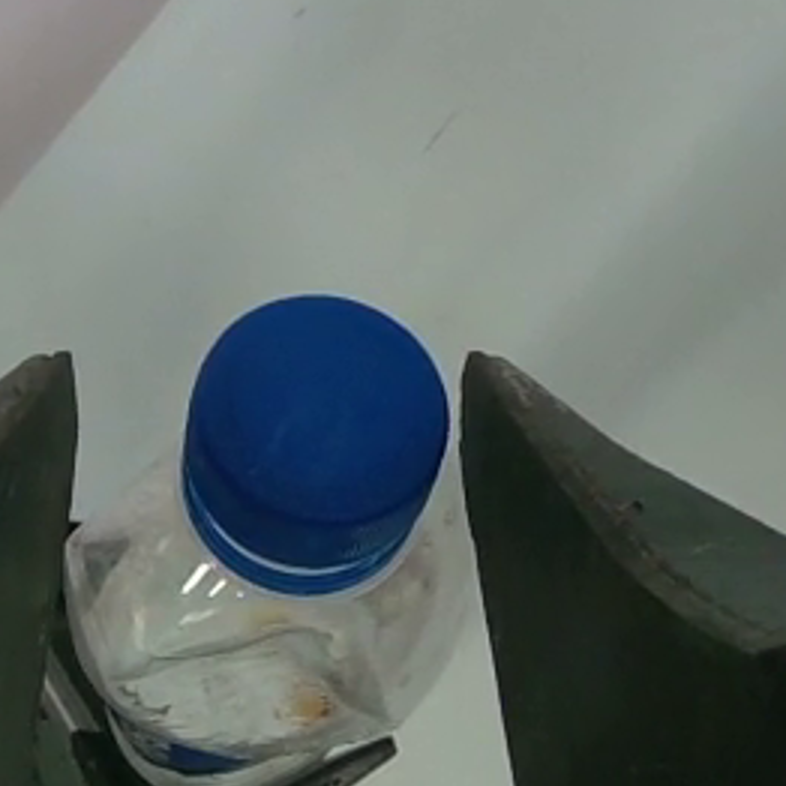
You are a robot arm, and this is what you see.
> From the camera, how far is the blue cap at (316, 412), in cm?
13.7 cm
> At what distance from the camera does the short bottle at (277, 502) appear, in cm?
13.5 cm
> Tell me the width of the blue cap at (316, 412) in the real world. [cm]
3.0 cm
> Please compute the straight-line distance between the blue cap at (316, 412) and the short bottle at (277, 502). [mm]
11 mm
